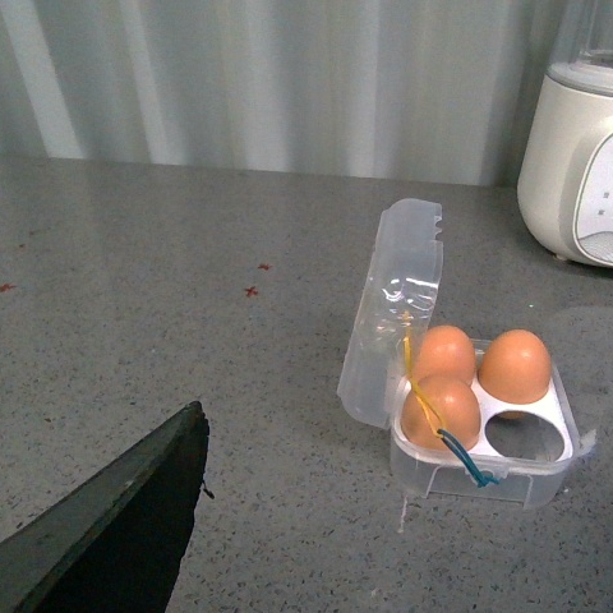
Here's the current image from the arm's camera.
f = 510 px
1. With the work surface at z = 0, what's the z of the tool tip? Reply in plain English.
The fingertips are 157mm off the work surface.
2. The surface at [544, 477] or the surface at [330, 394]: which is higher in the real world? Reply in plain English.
The one that's higher is the surface at [544, 477].
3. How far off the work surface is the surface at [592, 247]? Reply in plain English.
Measured up from the work surface, the surface at [592, 247] is at 38mm.
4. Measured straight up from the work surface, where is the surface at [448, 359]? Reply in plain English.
The surface at [448, 359] is 52mm above the work surface.
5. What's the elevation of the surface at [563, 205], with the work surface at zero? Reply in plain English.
Relative to the work surface, the height of the surface at [563, 205] is 69mm.
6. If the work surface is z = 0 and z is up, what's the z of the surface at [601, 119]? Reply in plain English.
Relative to the work surface, the height of the surface at [601, 119] is 148mm.
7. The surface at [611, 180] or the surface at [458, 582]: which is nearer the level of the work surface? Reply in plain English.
The one that's lower is the surface at [458, 582].
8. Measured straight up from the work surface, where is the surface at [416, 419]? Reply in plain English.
The surface at [416, 419] is 43mm above the work surface.
